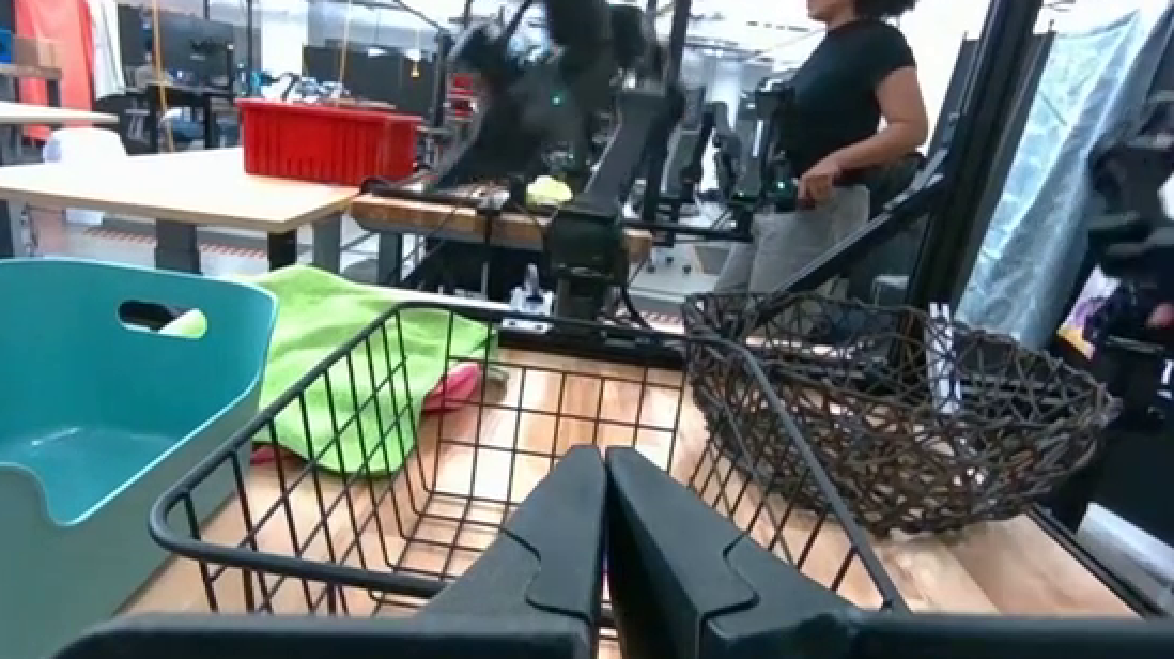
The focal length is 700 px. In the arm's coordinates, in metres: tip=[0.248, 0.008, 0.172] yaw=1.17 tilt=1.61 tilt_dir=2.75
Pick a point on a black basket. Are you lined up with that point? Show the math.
Black basket: at (415, 463)
Going straight down, the gripper lands: below the picture
Gap right in the picture ~ -0.086 m
Gap up in the picture ~ 0.347 m
Picture right, in the arm's axes = (cos(yaw), sin(yaw)) = (cos(1.17), sin(1.17)) = (0.390, 0.921)
Picture up, in the arm's axes = (-sin(yaw), cos(yaw)) = (-0.921, 0.390)
Move = gap right * picture right + gap up * picture up = -0.086 * (0.390, 0.921) + 0.347 * (-0.921, 0.390) = (-0.353, 0.056) m
Target = tip + move = (0.248, 0.008) + (-0.353, 0.056) = (-0.105, 0.064) m
Length of the move = sqrt((-0.353)**2 + 0.056**2) = 0.357 m
Lined up (within 0.02 m)? 0.357 >= 0.02, so no
